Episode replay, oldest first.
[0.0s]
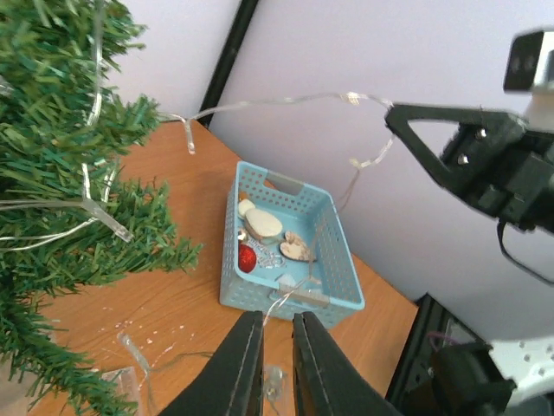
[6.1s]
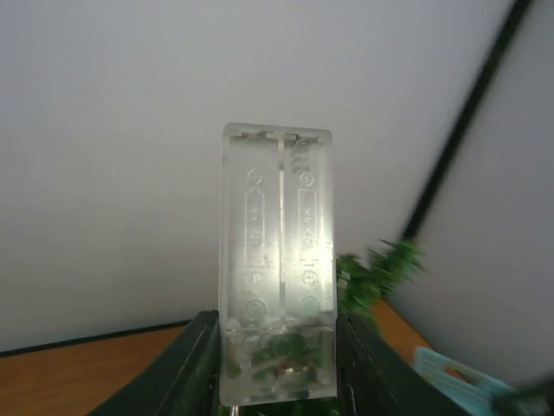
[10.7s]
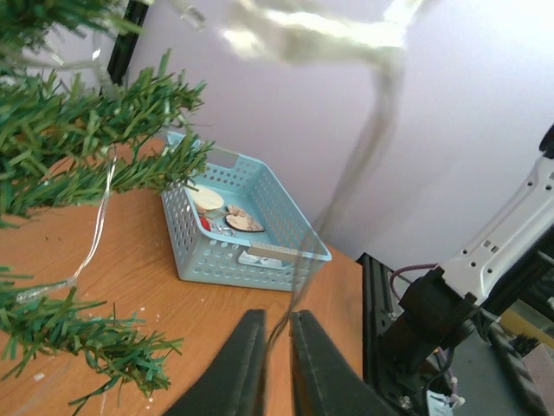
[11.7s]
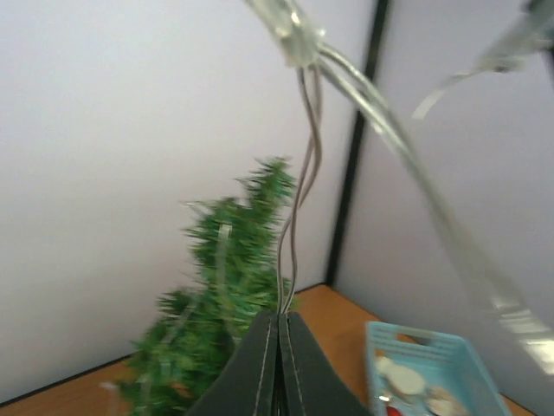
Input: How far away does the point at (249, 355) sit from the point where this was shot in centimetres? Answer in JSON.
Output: {"estimate_cm": 6.8}
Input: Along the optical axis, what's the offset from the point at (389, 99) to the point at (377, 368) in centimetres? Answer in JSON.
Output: {"estimate_cm": -18.1}
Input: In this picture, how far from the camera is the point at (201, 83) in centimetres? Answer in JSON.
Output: {"estimate_cm": 61.8}
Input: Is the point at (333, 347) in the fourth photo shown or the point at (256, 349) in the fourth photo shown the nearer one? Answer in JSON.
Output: {"estimate": "point at (256, 349) in the fourth photo shown"}
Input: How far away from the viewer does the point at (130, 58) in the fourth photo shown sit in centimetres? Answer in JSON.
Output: {"estimate_cm": 52.8}
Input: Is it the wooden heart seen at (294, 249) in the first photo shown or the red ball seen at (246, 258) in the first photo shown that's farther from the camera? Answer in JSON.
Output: {"estimate": "wooden heart"}
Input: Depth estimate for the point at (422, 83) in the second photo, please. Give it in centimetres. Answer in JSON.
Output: {"estimate_cm": 75.1}
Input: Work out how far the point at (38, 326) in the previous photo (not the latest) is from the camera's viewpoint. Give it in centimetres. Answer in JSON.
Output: {"estimate_cm": 12.9}
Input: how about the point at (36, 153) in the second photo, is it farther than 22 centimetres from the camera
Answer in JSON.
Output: {"estimate": true}
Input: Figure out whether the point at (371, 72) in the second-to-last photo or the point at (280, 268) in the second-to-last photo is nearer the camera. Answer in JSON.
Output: {"estimate": "point at (280, 268) in the second-to-last photo"}
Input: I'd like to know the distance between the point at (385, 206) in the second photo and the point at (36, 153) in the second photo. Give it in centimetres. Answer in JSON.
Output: {"estimate_cm": 77.6}
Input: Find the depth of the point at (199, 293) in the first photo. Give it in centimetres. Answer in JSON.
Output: {"estimate_cm": 49.0}
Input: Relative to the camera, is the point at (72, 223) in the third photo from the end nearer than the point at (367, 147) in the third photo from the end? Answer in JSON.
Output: {"estimate": true}
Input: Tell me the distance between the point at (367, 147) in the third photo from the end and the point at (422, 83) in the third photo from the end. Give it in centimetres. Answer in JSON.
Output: {"estimate_cm": 18.4}
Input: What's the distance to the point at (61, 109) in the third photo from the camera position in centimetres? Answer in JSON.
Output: {"estimate_cm": 13.5}
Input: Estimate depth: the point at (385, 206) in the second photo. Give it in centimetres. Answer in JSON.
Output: {"estimate_cm": 91.2}
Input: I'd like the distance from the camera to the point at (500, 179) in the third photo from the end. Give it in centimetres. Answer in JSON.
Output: {"estimate_cm": 80.7}
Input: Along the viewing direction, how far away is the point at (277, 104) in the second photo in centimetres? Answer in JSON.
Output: {"estimate_cm": 61.0}
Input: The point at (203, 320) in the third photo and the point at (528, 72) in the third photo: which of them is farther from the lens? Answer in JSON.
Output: {"estimate": "point at (528, 72) in the third photo"}
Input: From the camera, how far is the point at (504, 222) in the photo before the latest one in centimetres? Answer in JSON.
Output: {"estimate_cm": 40.8}
